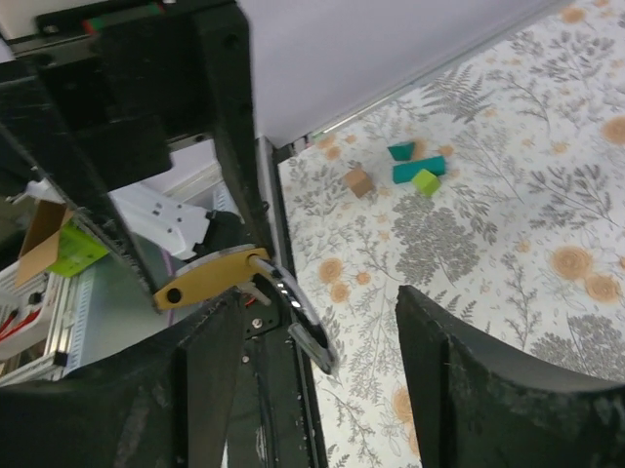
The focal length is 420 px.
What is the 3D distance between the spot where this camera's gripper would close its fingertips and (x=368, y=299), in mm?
424

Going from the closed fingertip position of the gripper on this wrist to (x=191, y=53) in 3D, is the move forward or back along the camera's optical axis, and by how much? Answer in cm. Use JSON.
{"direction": "forward", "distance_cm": 3.7}

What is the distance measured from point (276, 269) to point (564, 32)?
0.62 meters

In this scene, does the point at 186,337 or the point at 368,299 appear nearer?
the point at 186,337

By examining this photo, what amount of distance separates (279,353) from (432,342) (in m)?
0.52

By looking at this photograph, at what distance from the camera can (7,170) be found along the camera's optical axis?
0.45 m

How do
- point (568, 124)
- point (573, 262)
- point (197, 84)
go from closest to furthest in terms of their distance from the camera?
point (197, 84) → point (573, 262) → point (568, 124)

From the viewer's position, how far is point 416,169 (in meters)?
0.60

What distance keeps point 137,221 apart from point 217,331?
458 millimetres

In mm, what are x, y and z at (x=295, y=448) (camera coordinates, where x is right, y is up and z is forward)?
(-21, -264, 514)

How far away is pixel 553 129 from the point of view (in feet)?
1.77

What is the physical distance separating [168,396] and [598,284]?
0.48 meters

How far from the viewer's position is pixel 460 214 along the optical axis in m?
0.55

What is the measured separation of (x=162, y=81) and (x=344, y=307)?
17.06 inches

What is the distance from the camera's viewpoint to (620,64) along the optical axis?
0.53 m

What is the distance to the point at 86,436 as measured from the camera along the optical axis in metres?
0.05

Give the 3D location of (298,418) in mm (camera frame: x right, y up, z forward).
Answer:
(-17, -234, 531)

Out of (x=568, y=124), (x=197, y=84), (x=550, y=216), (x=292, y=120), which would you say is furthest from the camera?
(x=292, y=120)

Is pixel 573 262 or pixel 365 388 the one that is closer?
pixel 573 262

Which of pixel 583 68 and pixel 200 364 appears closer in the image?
pixel 200 364

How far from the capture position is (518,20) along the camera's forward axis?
67.1 centimetres

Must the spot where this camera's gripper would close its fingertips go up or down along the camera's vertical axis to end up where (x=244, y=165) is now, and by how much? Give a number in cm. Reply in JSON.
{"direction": "up", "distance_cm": 5.4}

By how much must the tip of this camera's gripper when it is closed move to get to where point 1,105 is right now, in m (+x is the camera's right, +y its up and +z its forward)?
(-0.113, 0.065, 0.002)

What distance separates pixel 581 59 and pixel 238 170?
0.58 metres

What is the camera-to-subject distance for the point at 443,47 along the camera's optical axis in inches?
29.23

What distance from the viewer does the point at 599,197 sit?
0.47m

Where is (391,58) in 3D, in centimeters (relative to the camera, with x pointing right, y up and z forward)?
(14.1, 31.3, 75.3)
